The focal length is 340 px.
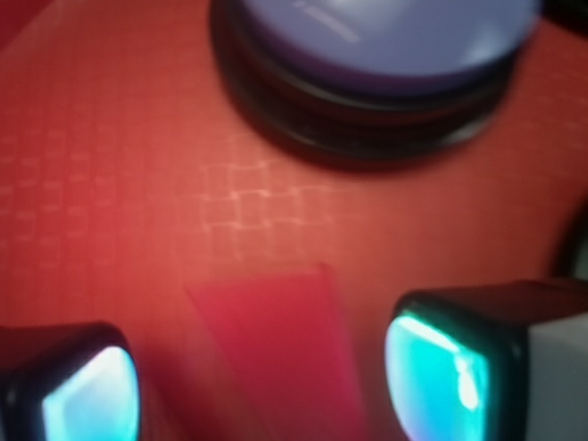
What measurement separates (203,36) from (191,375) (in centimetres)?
9.8

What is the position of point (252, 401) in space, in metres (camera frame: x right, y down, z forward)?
(-0.010, 0.045, 0.083)

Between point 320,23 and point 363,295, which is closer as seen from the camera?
point 320,23

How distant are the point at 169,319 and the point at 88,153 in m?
0.053

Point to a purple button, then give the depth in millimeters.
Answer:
(384,22), 67 millimeters

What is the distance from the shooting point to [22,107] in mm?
95

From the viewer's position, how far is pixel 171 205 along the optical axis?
0.091 meters

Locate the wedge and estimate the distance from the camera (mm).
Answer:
[282,361], 85 mm

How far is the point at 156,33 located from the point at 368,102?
74 millimetres

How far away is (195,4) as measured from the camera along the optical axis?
0.103 metres

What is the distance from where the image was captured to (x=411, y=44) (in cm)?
6.7

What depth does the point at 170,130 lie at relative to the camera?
0.312ft

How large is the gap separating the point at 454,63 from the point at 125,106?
0.285 ft

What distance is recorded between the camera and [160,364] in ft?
0.273

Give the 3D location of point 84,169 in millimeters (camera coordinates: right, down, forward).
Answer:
(-60, -15, 92)

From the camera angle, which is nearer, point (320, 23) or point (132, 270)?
point (320, 23)

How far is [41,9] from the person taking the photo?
10.1 cm

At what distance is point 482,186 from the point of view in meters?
0.096
